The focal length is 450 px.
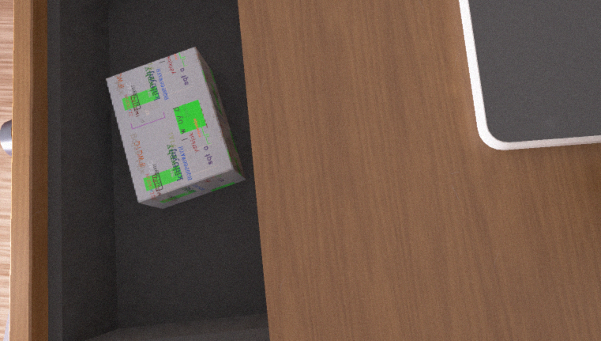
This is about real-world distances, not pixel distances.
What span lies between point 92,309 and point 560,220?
26.0 cm

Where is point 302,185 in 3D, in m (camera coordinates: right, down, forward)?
(0.001, 0.007, 0.214)

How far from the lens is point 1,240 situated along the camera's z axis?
0.75 meters

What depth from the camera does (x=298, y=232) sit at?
0.21m

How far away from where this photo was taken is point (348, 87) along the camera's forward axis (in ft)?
0.72

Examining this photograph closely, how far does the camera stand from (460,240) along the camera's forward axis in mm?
205

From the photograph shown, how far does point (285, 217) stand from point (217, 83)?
154mm

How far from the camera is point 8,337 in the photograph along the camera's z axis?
691 mm

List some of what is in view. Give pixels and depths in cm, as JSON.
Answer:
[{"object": "box", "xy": [174, 130], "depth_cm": 28.0}]

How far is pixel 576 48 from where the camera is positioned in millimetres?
208

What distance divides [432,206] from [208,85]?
159mm

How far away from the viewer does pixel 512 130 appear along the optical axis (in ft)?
0.67

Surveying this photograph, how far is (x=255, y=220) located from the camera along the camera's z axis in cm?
30.9

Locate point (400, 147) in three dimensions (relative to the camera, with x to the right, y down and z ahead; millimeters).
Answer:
(47, -11, 214)
